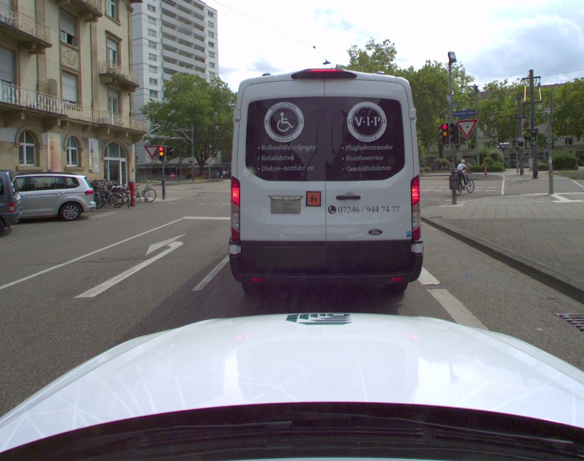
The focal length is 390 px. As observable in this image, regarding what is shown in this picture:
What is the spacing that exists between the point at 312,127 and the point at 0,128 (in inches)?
795

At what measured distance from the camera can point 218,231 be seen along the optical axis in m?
10.1

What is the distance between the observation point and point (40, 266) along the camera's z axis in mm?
7375

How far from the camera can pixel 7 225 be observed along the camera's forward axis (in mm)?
11072

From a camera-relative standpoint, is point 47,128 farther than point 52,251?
Yes

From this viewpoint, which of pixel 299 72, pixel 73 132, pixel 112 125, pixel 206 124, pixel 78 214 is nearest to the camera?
pixel 299 72

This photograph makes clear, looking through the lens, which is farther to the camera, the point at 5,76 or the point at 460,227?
the point at 5,76

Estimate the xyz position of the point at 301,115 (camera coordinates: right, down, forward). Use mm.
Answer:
(99, -1146, 3812)

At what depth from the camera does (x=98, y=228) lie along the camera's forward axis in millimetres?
12228

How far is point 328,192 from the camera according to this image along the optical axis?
387 centimetres

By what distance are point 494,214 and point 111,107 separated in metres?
27.1

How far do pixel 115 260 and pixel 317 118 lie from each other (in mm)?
5368

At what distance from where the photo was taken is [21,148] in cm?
2002

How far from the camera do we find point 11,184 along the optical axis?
10990 millimetres

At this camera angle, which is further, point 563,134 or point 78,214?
point 563,134

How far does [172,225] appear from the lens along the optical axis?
12041mm

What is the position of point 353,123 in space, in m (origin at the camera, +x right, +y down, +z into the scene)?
(0.62, -1.06, 3.78)

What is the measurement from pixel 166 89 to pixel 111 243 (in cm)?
7416

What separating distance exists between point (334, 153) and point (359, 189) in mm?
433

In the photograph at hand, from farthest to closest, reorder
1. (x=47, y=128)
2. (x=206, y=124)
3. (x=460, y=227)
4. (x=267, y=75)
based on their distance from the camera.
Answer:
(x=206, y=124)
(x=47, y=128)
(x=460, y=227)
(x=267, y=75)

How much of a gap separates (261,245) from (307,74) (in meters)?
1.74

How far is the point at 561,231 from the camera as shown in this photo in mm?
7462

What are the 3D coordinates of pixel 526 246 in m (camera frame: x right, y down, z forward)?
(3.94, 0.25, 6.46)
